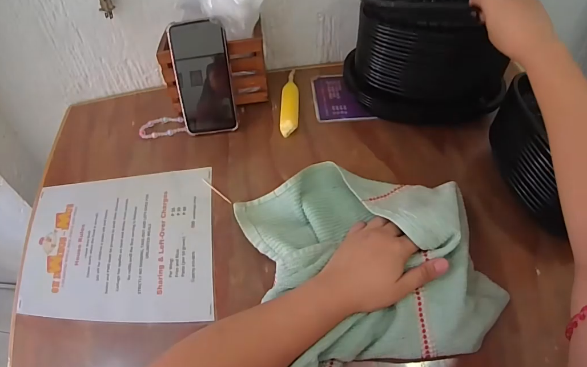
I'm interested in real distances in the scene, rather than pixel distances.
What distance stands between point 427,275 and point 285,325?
0.139 metres

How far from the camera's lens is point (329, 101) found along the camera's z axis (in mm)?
525

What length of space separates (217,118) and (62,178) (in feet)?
0.900

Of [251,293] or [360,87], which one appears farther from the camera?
[360,87]

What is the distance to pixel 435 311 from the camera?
0.300 meters

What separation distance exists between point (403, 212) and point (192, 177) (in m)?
0.277

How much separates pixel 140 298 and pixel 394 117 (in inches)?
16.86

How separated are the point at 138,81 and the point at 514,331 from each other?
68.2 centimetres

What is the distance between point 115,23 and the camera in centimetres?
45.7

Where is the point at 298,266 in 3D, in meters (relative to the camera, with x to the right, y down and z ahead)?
(0.005, 0.084, 0.347)

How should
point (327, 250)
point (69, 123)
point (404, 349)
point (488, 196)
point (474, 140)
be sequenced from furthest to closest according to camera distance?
point (69, 123) > point (474, 140) > point (488, 196) > point (327, 250) > point (404, 349)

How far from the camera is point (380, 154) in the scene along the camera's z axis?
18.44 inches

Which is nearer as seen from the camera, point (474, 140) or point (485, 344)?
point (485, 344)

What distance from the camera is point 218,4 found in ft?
1.292

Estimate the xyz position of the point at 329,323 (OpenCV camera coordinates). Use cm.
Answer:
(3.1, 12.7, 29.6)

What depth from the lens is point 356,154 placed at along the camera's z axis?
0.470 meters

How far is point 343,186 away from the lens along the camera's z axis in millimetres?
437

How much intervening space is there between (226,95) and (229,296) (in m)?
0.266

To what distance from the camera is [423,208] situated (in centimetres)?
33.7

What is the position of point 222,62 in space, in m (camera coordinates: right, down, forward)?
(-0.096, -0.160, 0.441)

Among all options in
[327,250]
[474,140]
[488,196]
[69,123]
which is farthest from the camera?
[69,123]

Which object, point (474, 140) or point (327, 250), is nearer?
point (327, 250)

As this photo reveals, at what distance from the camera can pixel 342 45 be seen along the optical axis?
56.8cm
